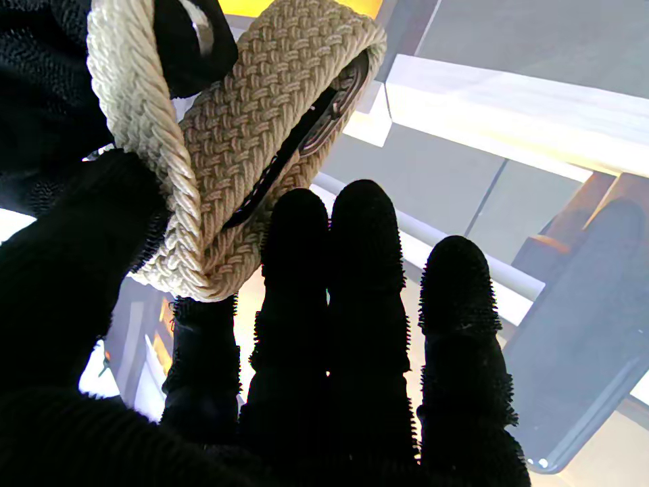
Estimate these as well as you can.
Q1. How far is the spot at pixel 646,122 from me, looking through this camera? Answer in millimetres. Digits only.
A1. 302

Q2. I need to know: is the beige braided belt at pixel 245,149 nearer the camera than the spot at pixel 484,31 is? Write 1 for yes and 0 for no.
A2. 1

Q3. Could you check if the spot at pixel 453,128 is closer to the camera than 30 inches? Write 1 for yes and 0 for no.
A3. 1

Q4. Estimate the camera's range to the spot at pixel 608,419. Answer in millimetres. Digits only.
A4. 305

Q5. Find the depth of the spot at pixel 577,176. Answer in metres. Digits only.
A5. 0.328

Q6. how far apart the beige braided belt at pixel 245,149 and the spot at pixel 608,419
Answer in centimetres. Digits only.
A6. 35.6

